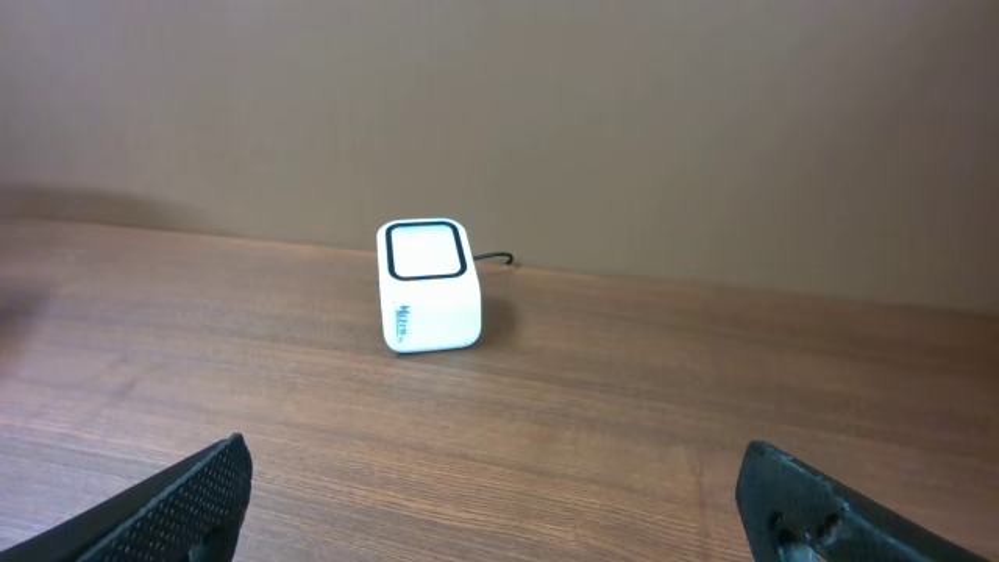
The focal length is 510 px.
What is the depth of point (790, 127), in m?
0.53
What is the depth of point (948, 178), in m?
0.52
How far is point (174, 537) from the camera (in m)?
0.07
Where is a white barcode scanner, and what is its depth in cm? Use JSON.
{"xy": [428, 280], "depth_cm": 46.4}
